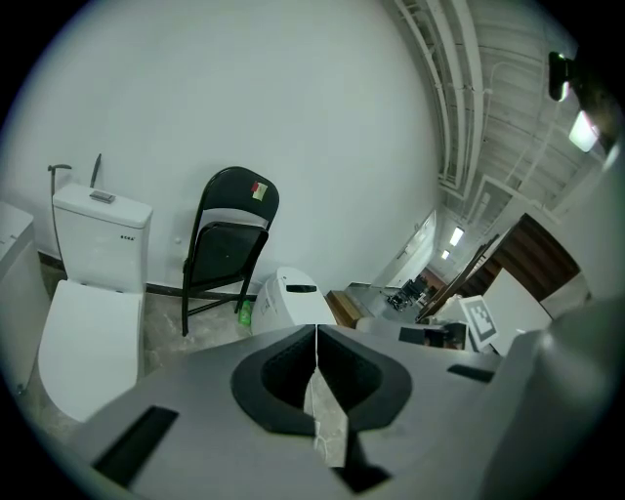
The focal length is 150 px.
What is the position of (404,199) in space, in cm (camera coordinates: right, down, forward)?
(113.7, -66.6, 166.2)

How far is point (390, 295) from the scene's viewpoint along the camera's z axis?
11.593 feet

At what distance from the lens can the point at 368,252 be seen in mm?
1955

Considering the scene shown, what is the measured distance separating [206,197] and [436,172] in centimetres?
277.8

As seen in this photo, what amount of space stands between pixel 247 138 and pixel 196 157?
0.840ft

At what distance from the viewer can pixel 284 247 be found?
3.679 ft

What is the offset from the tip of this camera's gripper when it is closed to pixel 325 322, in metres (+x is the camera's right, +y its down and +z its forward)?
(0.057, 0.411, 0.798)

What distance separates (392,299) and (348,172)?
3080 millimetres

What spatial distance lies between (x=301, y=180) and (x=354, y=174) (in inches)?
18.17

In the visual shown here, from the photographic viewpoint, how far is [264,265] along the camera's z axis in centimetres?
111.5

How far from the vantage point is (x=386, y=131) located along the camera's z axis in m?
0.921

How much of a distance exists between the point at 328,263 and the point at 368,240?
0.603 meters

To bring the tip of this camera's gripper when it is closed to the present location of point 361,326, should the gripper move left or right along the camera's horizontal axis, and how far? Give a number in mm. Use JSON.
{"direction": "right", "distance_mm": 43}

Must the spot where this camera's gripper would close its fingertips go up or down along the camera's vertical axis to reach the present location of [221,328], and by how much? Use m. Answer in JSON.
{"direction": "down", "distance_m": 0.497}

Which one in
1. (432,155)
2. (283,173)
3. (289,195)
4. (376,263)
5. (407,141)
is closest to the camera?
(283,173)

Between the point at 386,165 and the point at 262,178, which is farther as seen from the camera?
the point at 386,165

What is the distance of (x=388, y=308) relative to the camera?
2666mm

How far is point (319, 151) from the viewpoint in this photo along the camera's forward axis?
31.64 inches

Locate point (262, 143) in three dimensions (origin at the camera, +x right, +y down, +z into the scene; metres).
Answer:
(-0.269, -0.548, 0.621)

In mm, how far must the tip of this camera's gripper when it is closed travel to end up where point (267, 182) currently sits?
735

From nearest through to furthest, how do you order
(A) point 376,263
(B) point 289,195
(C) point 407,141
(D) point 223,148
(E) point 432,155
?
(D) point 223,148 → (B) point 289,195 → (C) point 407,141 → (E) point 432,155 → (A) point 376,263

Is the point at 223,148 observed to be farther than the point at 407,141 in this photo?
No

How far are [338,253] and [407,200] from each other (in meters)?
1.214

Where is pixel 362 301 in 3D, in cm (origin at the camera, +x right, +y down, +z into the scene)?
(73.2, 77.2, 217.2)

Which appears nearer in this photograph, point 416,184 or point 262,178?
point 262,178

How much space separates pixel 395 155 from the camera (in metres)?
1.127

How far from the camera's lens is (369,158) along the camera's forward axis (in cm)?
101.8
